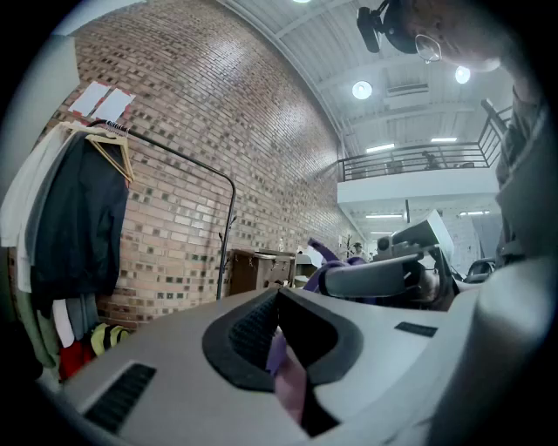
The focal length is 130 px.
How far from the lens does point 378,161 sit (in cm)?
332.6

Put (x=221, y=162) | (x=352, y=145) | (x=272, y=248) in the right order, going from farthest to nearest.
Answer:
(x=352, y=145), (x=272, y=248), (x=221, y=162)

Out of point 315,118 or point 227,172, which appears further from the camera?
point 315,118

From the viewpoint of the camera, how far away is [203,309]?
0.223 feet

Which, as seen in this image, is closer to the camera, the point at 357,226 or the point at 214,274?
the point at 214,274

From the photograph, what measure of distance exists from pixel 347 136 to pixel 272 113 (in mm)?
4475

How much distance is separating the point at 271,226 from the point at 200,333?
57.74 inches

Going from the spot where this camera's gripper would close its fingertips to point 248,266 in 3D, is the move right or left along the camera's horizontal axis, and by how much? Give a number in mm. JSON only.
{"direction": "left", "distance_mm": 239}

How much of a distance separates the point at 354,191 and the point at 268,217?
308.8cm

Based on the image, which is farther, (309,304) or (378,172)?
(378,172)

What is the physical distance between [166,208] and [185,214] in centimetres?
13.3

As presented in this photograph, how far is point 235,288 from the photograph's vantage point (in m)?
1.009

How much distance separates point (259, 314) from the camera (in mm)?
78

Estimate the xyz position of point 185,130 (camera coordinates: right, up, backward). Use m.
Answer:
(-0.728, 0.713, -0.765)

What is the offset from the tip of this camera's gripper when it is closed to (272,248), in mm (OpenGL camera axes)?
(-92, -255, -1403)

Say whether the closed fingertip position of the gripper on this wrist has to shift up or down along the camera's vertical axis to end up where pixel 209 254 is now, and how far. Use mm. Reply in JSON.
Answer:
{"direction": "down", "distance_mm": 204}

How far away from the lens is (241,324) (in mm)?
61

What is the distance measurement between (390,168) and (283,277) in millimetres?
4192

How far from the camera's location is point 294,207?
74.25 inches

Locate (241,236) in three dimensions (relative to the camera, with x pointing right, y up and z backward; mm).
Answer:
(-358, -132, -1191)

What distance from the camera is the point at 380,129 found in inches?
141.19

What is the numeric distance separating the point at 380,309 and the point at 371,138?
6.199 m

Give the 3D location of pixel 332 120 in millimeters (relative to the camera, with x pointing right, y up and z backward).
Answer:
(1905, 3674, -3868)

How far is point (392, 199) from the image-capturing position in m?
2.819

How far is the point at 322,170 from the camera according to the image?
2789mm

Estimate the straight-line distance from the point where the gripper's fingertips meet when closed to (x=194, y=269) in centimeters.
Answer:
103.1

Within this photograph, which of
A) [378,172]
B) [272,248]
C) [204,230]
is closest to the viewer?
[204,230]
